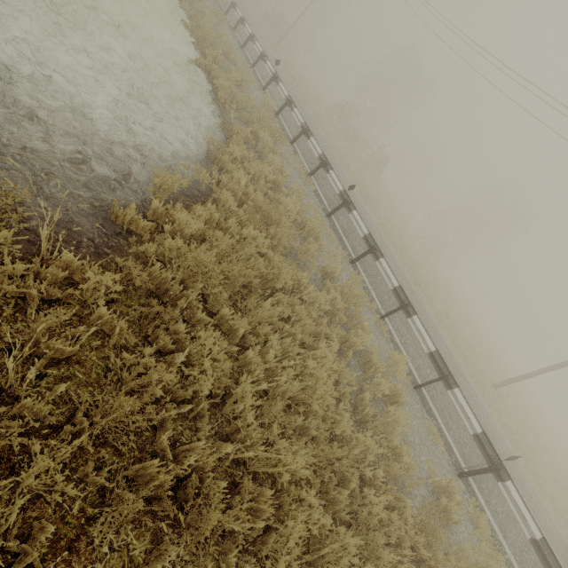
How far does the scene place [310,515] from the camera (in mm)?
3002

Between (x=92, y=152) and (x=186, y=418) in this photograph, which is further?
(x=92, y=152)

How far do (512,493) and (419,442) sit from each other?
2.34 metres

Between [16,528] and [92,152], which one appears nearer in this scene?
[16,528]

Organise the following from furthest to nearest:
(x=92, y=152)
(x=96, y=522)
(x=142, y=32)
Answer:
(x=142, y=32)
(x=92, y=152)
(x=96, y=522)

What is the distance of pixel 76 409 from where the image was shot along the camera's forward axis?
7.38ft

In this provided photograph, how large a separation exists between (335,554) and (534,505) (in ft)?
35.8

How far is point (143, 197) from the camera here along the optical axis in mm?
4121

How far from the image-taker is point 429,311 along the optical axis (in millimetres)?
15383

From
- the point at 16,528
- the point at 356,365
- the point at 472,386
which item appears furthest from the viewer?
the point at 472,386

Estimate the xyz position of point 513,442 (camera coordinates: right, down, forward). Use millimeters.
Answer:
(10798, 7456, 13367)

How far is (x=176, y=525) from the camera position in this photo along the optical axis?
7.64 feet

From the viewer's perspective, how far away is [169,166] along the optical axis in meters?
5.07

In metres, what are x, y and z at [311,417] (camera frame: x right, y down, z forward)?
(0.37, 1.82, 3.86)

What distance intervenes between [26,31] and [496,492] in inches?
532

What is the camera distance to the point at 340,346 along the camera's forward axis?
5.71 metres

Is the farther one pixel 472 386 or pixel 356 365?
pixel 472 386

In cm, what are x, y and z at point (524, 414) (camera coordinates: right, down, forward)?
(1833, 989, 2161)

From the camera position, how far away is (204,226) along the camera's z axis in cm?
441

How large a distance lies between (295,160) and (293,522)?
1078 cm
